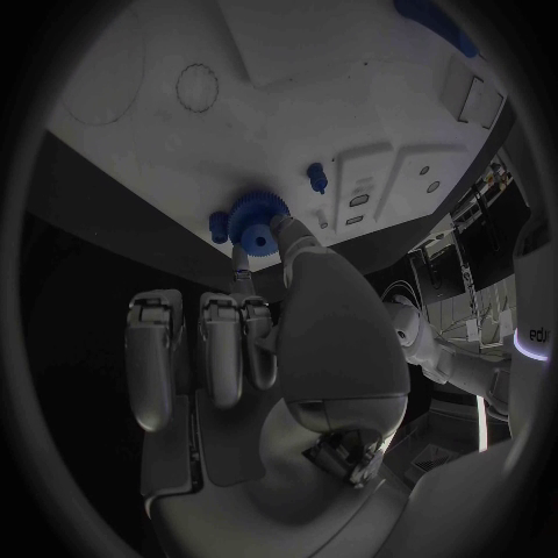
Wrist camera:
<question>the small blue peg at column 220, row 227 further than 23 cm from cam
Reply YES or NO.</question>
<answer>NO</answer>
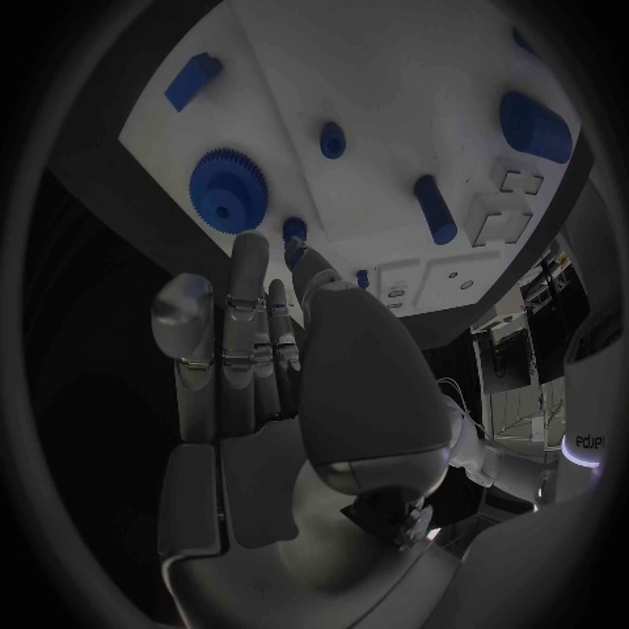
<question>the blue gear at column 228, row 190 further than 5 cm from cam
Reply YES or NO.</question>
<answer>YES</answer>
